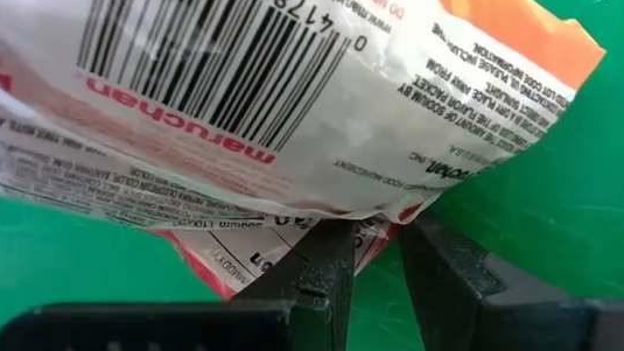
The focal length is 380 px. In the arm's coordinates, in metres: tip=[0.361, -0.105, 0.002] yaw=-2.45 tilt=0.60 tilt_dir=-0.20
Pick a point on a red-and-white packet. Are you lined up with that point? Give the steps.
Red-and-white packet: pixel (252, 257)
Going straight down, the gripper lands at: (384, 225)
Gap right in the picture ≈ -0.026 m
Gap up in the picture ≈ -0.007 m
Picture right, in the arm's axes = (cos(yaw), sin(yaw)) = (cos(-2.45), sin(-2.45)) = (-0.770, -0.638)
Picture up, in the arm's axes = (-sin(yaw), cos(yaw)) = (0.638, -0.770)
Move = gap right × picture right + gap up × picture up = -0.026 × (-0.770, -0.638) + (-0.007) × (0.638, -0.770) = (0.016, 0.022) m
Target = tip + move = (0.361, -0.105) + (0.016, 0.022) = (0.377, -0.083) m
Distance to move = √(0.016² + 0.022²) = 0.027 m
Lined up (within 0.02 m)? 0.027 ≥ 0.02, so no
